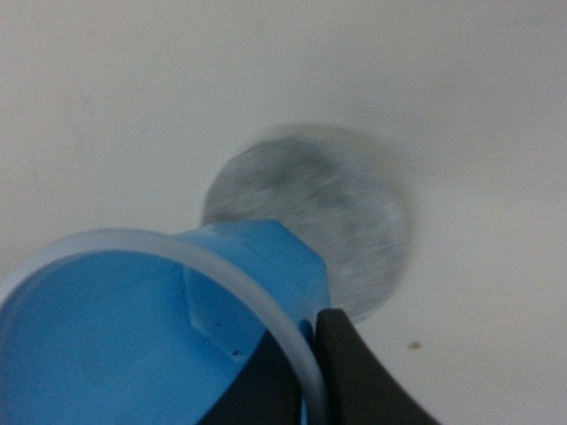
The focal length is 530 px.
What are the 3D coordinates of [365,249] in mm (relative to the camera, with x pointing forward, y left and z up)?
(228, -35, -16)

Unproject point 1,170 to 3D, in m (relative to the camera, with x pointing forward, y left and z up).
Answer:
(0.250, 0.133, 0.020)

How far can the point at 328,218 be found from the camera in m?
0.230

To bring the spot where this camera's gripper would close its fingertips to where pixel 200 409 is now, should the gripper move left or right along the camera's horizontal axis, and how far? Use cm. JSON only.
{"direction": "left", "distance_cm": 3.0}

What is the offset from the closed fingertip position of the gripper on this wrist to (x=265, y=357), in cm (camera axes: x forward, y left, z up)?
(-2.5, 0.8, 0.7)

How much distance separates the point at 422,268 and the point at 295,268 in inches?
2.15

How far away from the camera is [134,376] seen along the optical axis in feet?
0.528

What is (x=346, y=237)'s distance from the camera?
229mm

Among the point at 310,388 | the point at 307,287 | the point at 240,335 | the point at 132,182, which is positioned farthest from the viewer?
the point at 132,182

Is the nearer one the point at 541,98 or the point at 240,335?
the point at 240,335

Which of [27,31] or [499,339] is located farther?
[27,31]

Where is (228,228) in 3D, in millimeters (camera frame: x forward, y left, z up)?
(227, 23, -7)

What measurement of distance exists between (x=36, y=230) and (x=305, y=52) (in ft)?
0.489

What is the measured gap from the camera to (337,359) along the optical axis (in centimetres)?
9.3

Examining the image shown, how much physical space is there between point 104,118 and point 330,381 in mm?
192

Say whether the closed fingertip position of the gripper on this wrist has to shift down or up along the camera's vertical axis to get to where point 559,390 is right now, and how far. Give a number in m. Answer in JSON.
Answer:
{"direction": "down", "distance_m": 0.040}

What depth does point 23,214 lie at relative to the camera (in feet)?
0.817

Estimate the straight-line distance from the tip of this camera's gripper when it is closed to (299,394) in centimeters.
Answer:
2.9

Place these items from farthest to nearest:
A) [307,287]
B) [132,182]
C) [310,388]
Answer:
[132,182], [307,287], [310,388]

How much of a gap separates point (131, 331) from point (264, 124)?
111mm

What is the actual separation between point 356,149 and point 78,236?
0.405 feet

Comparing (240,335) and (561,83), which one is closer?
(240,335)

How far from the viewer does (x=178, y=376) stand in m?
0.168

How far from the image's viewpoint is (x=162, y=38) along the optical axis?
24.3 centimetres

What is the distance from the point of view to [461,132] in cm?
22.7

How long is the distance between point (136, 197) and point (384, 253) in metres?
0.114

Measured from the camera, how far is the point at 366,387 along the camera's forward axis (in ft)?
0.276
